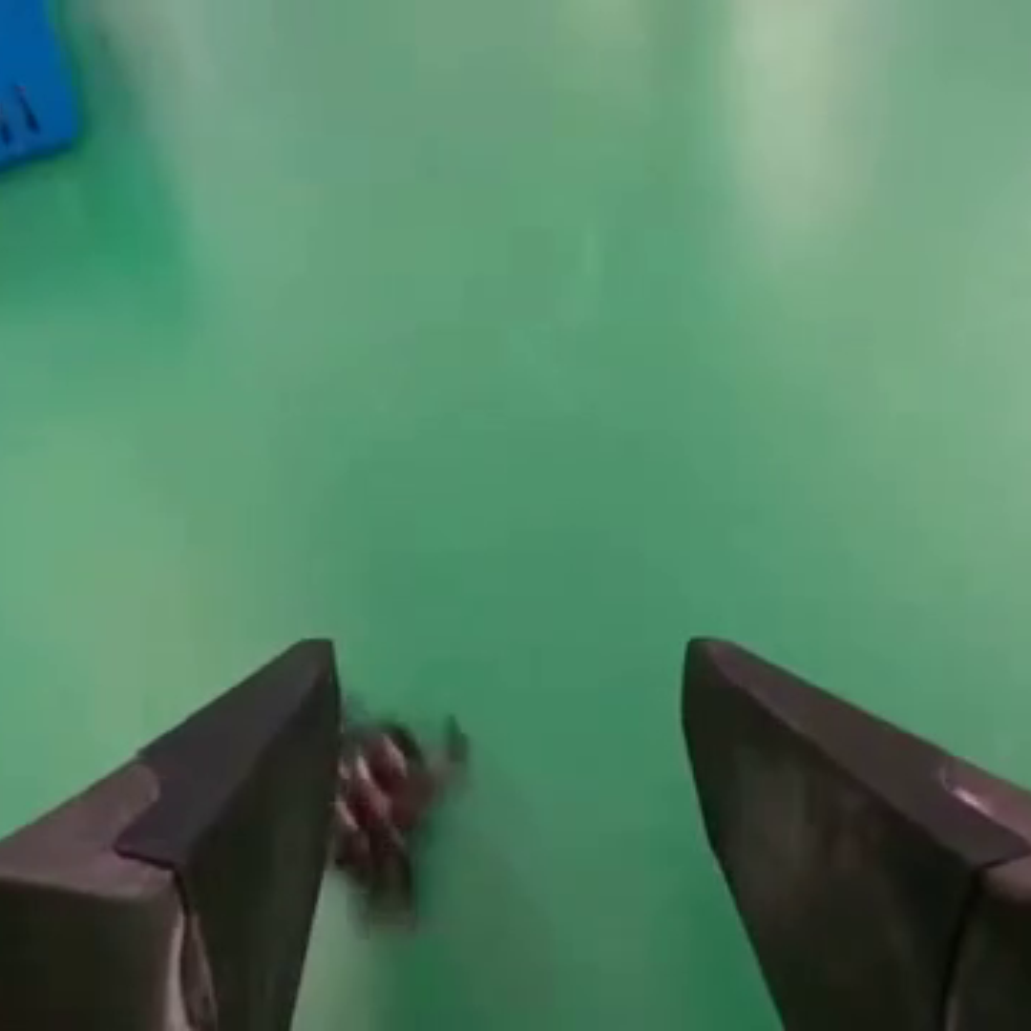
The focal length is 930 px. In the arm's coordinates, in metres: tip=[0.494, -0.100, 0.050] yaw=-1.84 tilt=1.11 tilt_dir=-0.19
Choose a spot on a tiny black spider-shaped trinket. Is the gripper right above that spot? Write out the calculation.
Tiny black spider-shaped trinket: pixel (385, 811)
Spot straight below the gripper: (528, 802)
Gap right in the picture ≈ -0.021 m
Gap up in the picture ≈ 0.000 m
Picture right, in the arm's axes = (cos(yaw), sin(yaw)) = (cos(-1.84), sin(-1.84)) = (-0.266, -0.964)
Picture up, in the arm's axes = (-sin(yaw), cos(yaw)) = (0.964, -0.266)
Move = gap right * picture right + gap up * picture up = -0.021 * (-0.266, -0.964) + 0.000 * (0.964, -0.266) = (0.006, 0.020) m
Goal = tip + move = (0.494, -0.100) + (0.006, 0.020) = (0.500, -0.080) m
Distance to move = sqrt(0.006^2 + 0.020^2) = 0.021 m
Lined up (within 0.02 m)? 0.021 >= 0.02, so no
